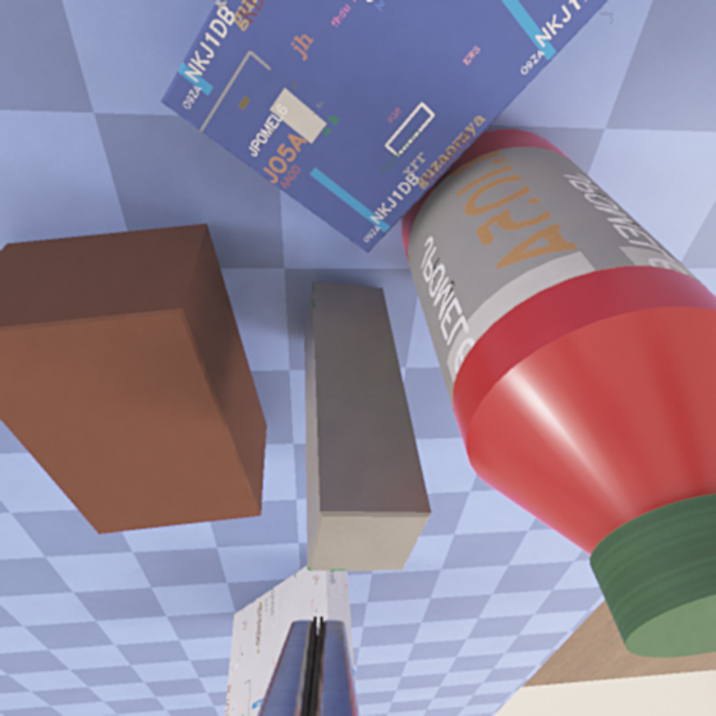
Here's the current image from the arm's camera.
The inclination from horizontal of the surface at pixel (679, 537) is 90 degrees.
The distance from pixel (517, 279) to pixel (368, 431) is 55 mm.
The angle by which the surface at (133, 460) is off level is 0 degrees.
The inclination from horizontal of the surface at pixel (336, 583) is 90 degrees.
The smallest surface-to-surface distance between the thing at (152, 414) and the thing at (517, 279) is 63 mm.
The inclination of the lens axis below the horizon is 47 degrees.
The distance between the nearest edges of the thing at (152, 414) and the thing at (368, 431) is 24 mm.
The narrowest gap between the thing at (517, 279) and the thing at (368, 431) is 13 mm.
